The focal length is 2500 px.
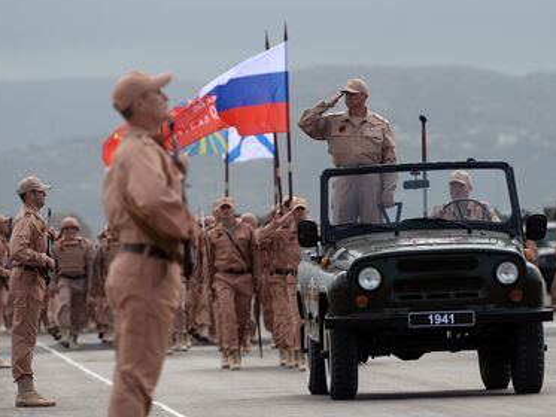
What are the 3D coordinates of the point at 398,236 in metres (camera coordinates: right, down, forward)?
(1.04, 0.24, 21.43)

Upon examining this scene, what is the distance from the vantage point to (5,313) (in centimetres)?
4328

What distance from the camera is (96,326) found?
44.6 meters

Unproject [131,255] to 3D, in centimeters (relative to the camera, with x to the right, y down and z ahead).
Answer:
(-73, 24, 1258)

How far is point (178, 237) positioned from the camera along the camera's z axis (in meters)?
12.5

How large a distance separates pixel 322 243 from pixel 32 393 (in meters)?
2.85

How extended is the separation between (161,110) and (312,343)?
31.8 feet

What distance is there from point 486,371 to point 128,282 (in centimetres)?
994

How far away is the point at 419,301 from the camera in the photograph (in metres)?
20.4

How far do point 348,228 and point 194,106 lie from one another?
42.2 feet

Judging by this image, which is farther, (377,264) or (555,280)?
(555,280)

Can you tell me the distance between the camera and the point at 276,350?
113 feet

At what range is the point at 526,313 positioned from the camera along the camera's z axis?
20.2 m

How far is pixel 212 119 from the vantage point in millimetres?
34132

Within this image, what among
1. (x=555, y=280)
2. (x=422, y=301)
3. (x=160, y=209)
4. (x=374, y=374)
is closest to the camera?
(x=160, y=209)

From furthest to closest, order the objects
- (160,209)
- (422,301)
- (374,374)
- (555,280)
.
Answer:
(555,280) > (374,374) > (422,301) > (160,209)

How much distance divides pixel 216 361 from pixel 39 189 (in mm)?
9578

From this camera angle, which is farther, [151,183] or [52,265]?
[52,265]

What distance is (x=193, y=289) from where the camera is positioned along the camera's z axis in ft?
121

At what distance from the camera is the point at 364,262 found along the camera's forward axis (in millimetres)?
20472

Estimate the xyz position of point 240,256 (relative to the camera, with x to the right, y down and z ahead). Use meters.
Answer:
(-0.43, 0.55, 28.60)

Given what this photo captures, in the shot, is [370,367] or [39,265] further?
[370,367]

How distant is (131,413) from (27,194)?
9.58 metres
